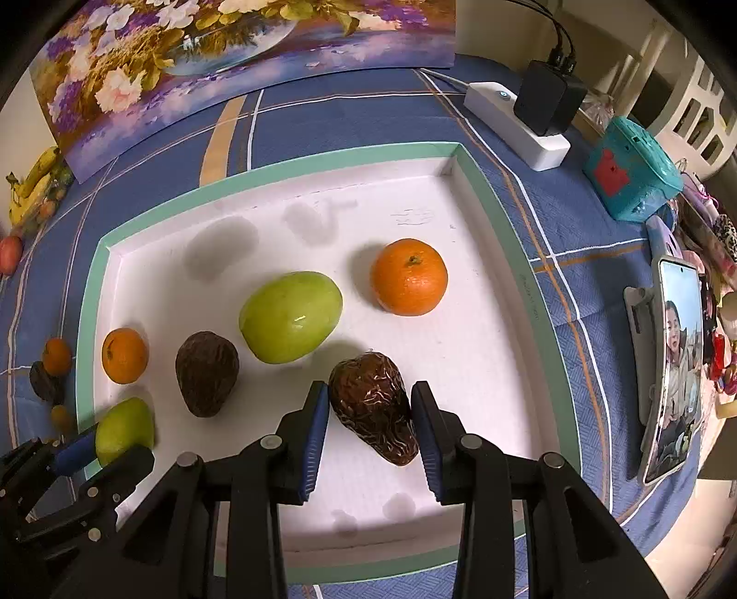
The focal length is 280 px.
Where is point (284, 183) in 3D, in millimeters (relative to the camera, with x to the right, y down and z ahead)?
(-55, -89, 168)

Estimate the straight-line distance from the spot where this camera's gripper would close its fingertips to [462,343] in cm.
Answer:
5.7

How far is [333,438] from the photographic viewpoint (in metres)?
0.132

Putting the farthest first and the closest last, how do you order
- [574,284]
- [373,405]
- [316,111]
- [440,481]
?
1. [316,111]
2. [574,284]
3. [373,405]
4. [440,481]

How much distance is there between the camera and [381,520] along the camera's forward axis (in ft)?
0.385

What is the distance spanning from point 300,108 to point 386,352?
247 millimetres

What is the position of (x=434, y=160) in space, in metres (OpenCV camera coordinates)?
(0.046, -0.108, 0.172)

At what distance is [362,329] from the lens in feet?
0.490

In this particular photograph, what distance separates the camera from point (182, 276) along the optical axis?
162mm

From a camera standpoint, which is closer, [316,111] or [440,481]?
[440,481]

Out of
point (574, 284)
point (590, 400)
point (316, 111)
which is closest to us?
point (590, 400)

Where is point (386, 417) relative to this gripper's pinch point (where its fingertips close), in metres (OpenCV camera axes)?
(0.006, 0.003, -0.023)

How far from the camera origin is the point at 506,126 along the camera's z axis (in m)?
0.194

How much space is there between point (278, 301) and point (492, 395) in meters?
0.117

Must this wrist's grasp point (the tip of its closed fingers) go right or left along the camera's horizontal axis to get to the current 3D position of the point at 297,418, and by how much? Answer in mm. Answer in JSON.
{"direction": "left", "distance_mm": 24}

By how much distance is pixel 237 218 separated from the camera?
0.175 meters

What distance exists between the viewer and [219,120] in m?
0.222

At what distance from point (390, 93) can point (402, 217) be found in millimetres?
180

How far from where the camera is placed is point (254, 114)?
0.218m

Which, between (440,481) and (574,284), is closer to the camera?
(440,481)

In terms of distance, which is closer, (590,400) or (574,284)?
(590,400)

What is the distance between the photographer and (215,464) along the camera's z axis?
67 millimetres

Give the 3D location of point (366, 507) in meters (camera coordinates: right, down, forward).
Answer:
(0.000, 0.097, 0.120)

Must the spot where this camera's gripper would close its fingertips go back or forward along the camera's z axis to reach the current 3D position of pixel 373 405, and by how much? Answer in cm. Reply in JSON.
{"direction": "back", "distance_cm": 2.3}

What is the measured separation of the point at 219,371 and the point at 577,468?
0.183 metres

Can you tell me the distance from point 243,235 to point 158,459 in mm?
159

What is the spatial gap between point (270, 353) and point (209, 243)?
10.7cm
